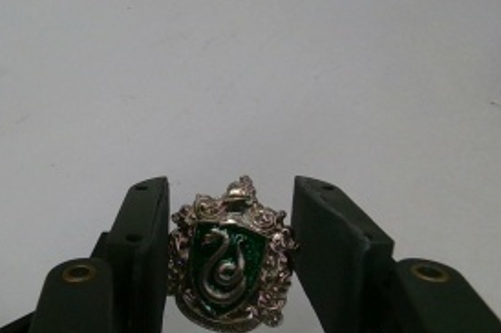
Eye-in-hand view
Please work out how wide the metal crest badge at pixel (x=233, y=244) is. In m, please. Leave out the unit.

0.028

